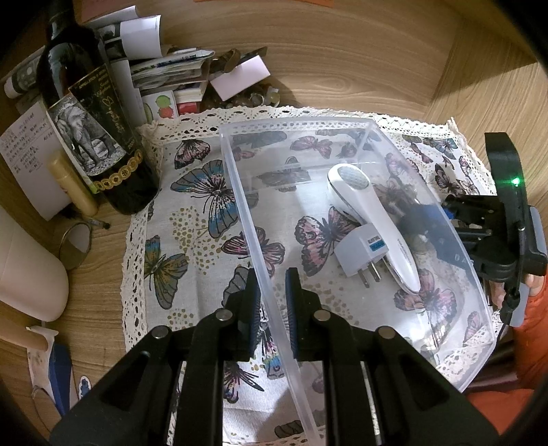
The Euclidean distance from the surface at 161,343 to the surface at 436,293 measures 10 inches.
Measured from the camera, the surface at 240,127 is 6 inches away.
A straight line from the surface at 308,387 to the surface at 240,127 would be 8 inches long.
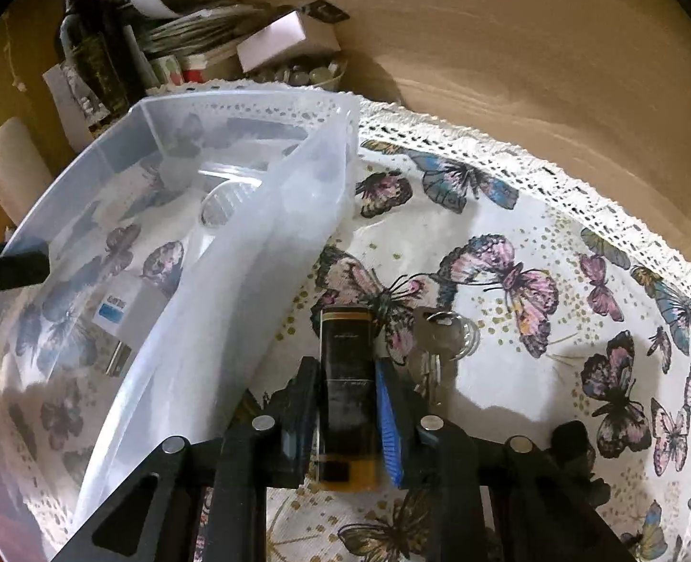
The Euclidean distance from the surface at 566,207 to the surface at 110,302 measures 11 inches.
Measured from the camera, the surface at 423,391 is 5 inches away.
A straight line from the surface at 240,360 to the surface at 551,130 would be 12 inches long.
